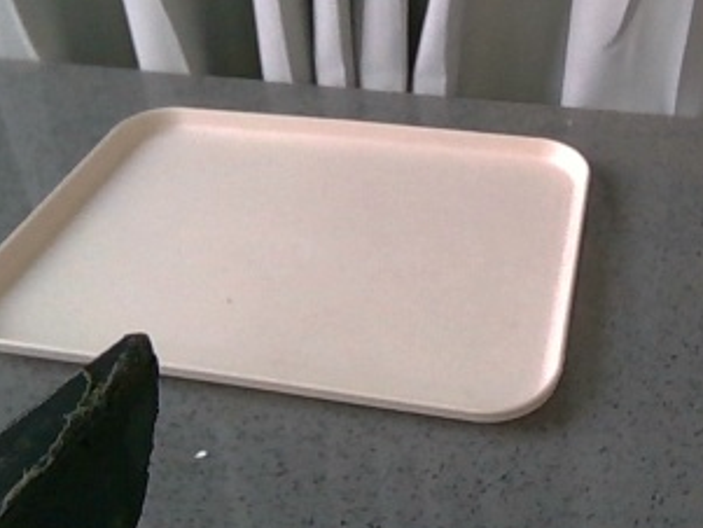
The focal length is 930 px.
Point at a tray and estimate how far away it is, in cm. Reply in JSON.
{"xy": [386, 265], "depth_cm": 50.0}
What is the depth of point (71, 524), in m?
0.080
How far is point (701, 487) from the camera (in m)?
0.379
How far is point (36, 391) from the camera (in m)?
0.426
